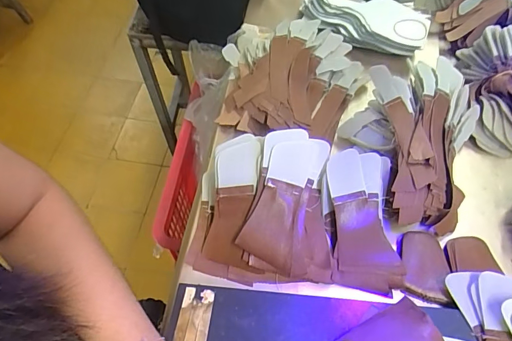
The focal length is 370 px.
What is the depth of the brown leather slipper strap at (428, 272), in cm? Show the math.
Opposite edges: (419, 231), (431, 303)
Actual size ≈ 8.3 cm
Size in the image = √((431 − 419)² + (303 − 231)²) = 73 px
Depth = focal length × actual size / size in the image = 370 × 8.3 / 73 = 42.1 cm
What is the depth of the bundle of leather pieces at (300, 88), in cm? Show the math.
Opposite edges: (231, 81), (365, 81)
Actual size ≈ 20.2 cm
Size in the image = 365 − 231 = 134 px
Depth = focal length × actual size / size in the image = 370 × 20.2 / 134 = 55.8 cm
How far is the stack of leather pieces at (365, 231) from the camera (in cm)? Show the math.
Opposite edges: (357, 150), (368, 291)
Actual size ≈ 16.5 cm
Size in the image = √((368 − 357)² + (291 − 150)²) = 141 px
Depth = focal length × actual size / size in the image = 370 × 16.5 / 141 = 43.3 cm
